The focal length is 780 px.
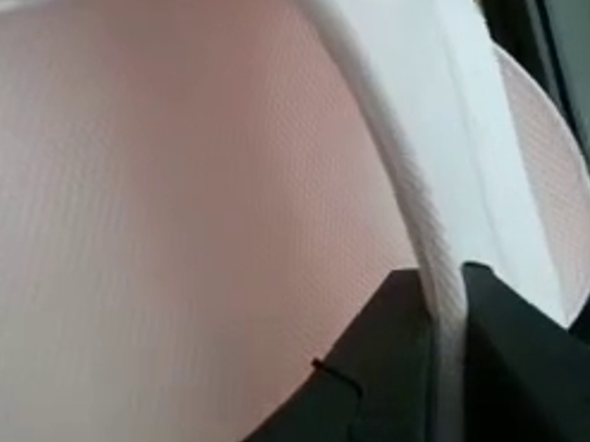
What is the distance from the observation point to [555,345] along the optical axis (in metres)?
0.079

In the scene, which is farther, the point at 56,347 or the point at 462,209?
the point at 56,347

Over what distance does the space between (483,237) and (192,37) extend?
5.7 cm

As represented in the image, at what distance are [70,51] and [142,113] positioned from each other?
0.59 inches

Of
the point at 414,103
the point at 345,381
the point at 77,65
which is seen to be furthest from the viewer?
the point at 77,65

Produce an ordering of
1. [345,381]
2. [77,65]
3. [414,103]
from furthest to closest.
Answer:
[77,65]
[414,103]
[345,381]

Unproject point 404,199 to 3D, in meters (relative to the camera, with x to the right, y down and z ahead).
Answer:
(0.013, -0.003, 0.091)

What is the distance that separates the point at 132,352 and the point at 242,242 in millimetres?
26

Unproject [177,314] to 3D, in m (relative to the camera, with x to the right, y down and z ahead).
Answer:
(-0.020, 0.016, 0.138)

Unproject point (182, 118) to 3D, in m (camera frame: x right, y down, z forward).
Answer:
(-0.019, -0.017, 0.131)

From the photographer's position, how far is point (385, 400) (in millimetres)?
68

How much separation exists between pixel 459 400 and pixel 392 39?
4.6 cm

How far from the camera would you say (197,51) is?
0.413ft

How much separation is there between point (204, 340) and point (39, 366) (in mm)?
27

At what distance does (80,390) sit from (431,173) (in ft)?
0.238

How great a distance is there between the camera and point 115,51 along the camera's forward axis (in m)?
0.124

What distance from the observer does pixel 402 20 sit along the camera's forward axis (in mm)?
104

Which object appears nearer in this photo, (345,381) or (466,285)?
(345,381)

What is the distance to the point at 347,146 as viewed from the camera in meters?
0.130

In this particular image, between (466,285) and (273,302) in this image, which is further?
(273,302)

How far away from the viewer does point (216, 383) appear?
14.0 centimetres

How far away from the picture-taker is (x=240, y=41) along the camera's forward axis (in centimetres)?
12.4

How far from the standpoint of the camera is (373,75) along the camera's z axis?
0.297 ft
